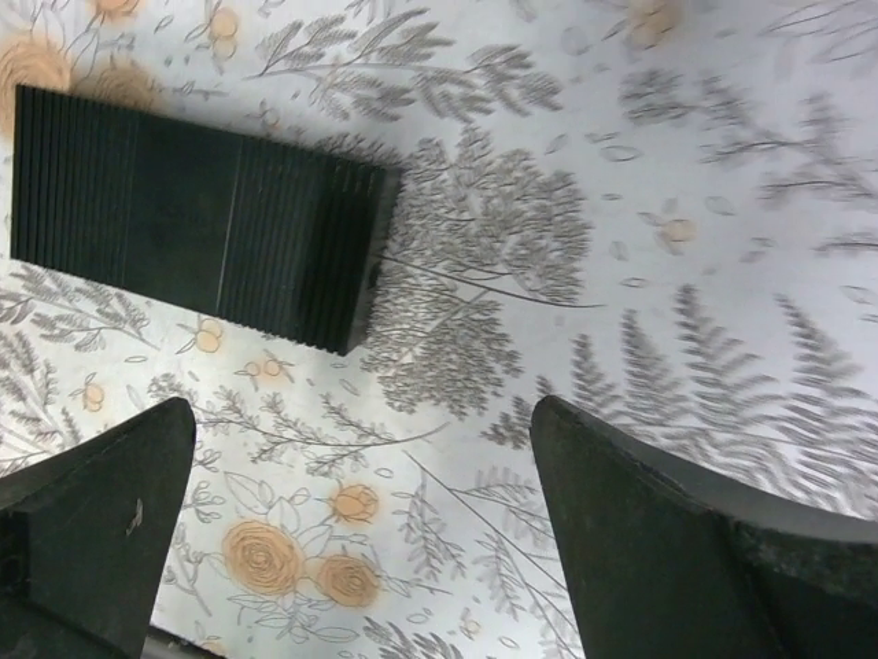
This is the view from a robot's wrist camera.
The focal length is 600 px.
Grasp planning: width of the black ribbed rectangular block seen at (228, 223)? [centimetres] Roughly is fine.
6 centimetres or so.
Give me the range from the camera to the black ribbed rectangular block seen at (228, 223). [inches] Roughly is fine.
8 inches or so.
